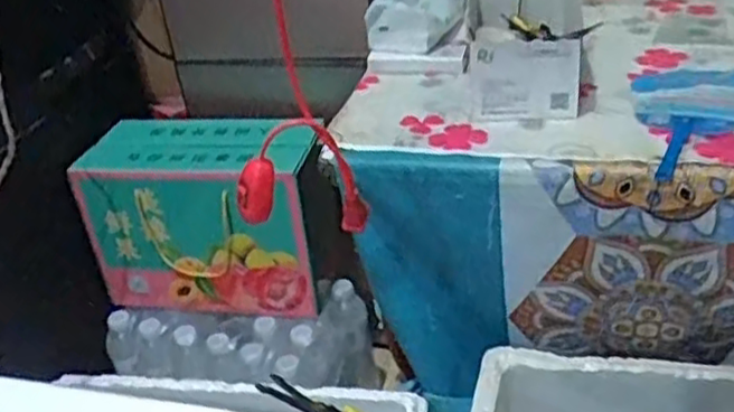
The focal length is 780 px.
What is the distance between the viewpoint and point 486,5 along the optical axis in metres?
0.99

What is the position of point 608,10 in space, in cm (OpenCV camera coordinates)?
(34.0, -27.5, 110.0)

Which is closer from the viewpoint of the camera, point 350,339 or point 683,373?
point 683,373

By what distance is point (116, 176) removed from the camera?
1018 millimetres

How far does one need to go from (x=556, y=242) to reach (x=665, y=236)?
109 millimetres

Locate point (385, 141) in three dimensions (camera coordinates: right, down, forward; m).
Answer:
(0.020, -0.071, 0.863)

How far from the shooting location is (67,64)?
3.348ft

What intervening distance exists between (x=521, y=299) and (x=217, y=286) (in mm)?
425

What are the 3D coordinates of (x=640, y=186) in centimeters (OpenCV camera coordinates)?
(27.0, -1.9, 77.0)

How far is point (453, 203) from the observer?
32.75 inches

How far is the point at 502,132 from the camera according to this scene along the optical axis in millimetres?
861

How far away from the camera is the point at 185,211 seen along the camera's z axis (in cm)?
102.4

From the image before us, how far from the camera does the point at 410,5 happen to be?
99.0 cm

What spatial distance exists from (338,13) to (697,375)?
600 millimetres

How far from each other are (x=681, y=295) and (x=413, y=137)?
337 mm

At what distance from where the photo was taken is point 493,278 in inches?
34.90

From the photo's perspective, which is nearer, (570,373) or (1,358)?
(570,373)

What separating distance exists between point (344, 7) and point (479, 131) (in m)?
0.27

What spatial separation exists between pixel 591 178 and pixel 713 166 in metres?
0.11

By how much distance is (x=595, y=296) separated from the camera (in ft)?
2.87

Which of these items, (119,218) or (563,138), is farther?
(119,218)
